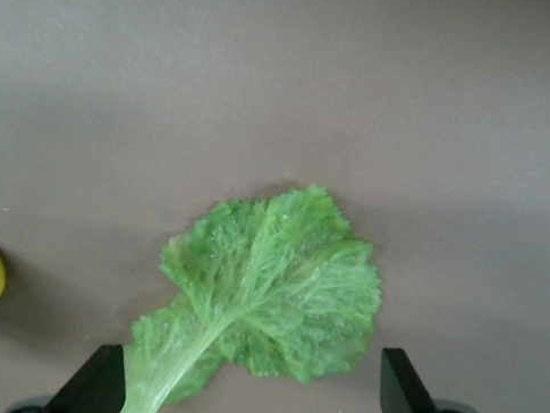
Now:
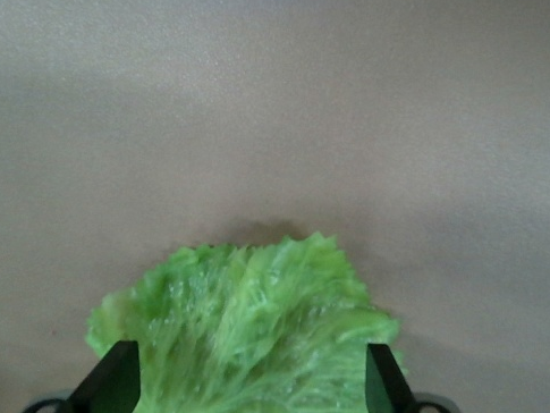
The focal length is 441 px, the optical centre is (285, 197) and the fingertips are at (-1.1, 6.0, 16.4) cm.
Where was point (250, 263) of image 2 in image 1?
[268, 209]
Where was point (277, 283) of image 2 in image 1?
[287, 218]
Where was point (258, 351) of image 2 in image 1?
[277, 267]
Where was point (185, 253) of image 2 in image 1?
[222, 207]
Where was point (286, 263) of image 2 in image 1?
[293, 206]
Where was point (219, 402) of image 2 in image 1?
[252, 305]
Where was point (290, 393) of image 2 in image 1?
[301, 298]
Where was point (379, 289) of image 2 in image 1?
[359, 225]
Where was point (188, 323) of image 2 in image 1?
[227, 256]
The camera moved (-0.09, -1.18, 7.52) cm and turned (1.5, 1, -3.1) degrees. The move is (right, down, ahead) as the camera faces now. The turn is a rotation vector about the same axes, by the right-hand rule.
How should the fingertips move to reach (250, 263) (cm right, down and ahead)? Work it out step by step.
Match in image 1: (268, 209)
Lens distortion: small
Corrected for the turn = (268, 209) rotated by (-1.5, -1, 3.1) degrees = (259, 219)
Shift in y = 219 - 263 = -44 px
Pixels from centre = 219 - 197 = 22 px
Depth = (focal length · move down - pixels from centre · move ahead) / shift = (441 · (-1.18) - 22 · 7.52) / (-44) = (-520.38 - 165.44) / (-44) = -685.82 / (-44) = 15.6 cm
Right of the camera = (x - centre x) · depth / focal length = (250 - 285) · 15.6 / 441 = -1.2 cm
Down from the camera = (y - centre y) · depth / focal length = (263 - 197) · 15.6 / 441 = 2.3 cm
Offset = (right, down, depth) - fingertips = (-1.2, 2.3, 15.6) - (-1.1, 6.0, 16.4) = (-0.1, -3.7, -0.8) cm
Is that point where the fingertips would close? no
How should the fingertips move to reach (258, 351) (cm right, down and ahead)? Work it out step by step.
Match in image 1: (277, 267)
Lens distortion: small
Corrected for the turn = (277, 267) rotated by (-1.5, -1, 3.1) degrees = (265, 278)
Shift in y = 278 - 351 = -73 px
Pixels from centre = 278 - 197 = 81 px
Depth = (focal length · move down - pixels from centre · move ahead) / shift = (441 · (-1.18) - 81 · 7.52) / (-73) = (-520.38 - 609.12) / (-73) = -1129.5 / (-73) = 15.5 cm
Right of the camera = (x - centre x) · depth / focal length = (258 - 285) · 15.5 / 441 = -0.9 cm
Down from the camera = (y - centre y) · depth / focal length = (351 - 197) · 15.5 / 441 = 5.4 cm
Offset = (right, down, depth) - fingertips = (-0.9, 5.4, 15.5) - (-1.1, 6.0, 16.4) = (0.2, -0.6, -0.9) cm
Is that point where the fingertips would close? yes
